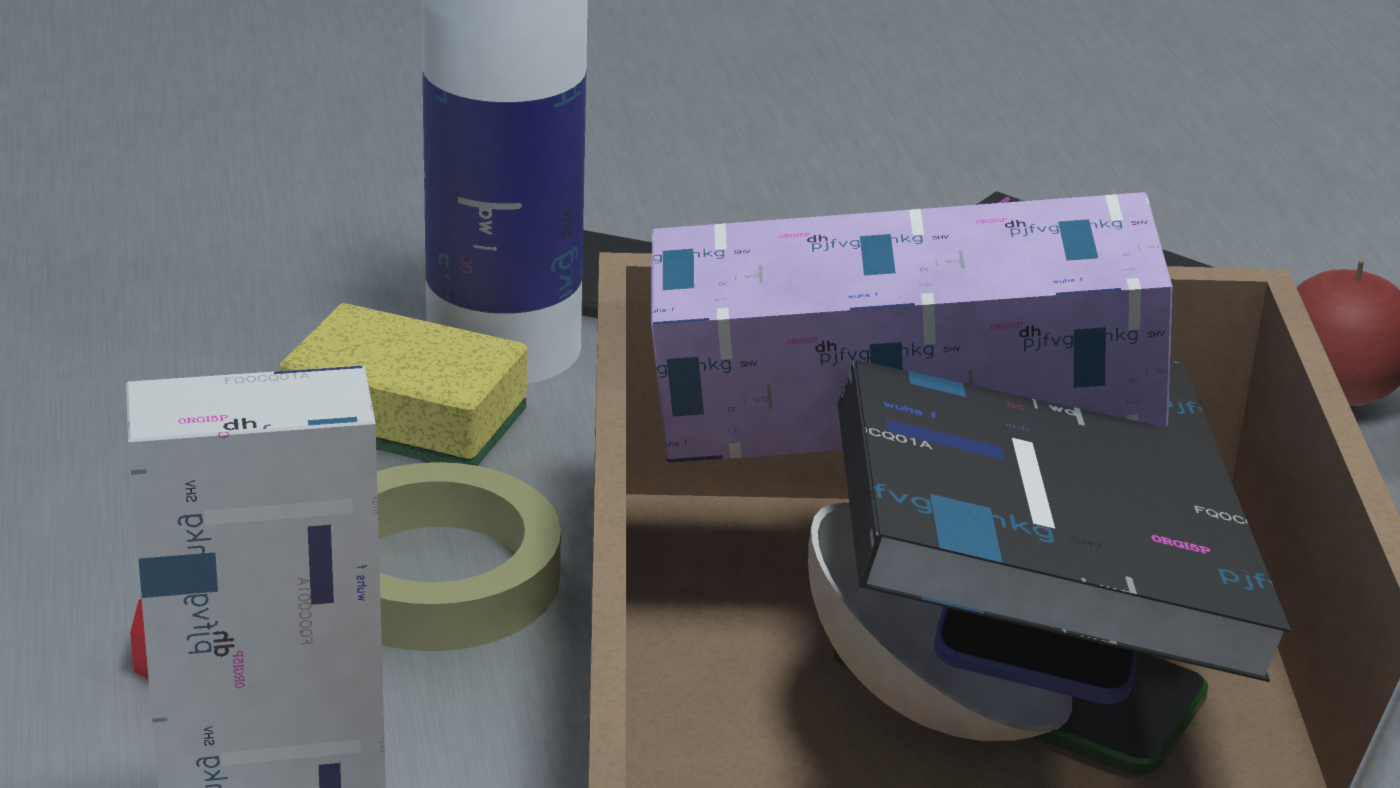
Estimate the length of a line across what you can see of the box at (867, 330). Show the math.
True size ~ 20.1 cm
Opposite edges: (654, 346), (1171, 308)
Apparent size = sqrt((1171 - 654)**2 + (346 - 308)**2) = 518 px
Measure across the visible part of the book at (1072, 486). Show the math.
True size ~ 15.7 cm
Opposite edges: (841, 433), (1249, 528)
Apparent size = sqrt((1249 - 841)**2 + (528 - 433)**2) = 419 px
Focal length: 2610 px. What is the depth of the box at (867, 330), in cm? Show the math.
Distance from the camera = focal length * true size / apparent size = 2610 * 20.1 / 518 = 101.3 cm
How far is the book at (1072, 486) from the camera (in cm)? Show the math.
Distance from the camera = focal length * true size / apparent size = 2610 * 15.7 / 419 = 97.8 cm
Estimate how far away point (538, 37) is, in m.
1.170
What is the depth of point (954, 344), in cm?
102.2
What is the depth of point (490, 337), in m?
1.229
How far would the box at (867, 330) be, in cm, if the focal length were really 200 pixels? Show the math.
Distance from the camera = focal length * true size / apparent size = 200 * 20.1 / 518 = 7.8 cm
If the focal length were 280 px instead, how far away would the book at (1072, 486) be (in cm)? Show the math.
Distance from the camera = focal length * true size / apparent size = 280 * 15.7 / 419 = 10.5 cm
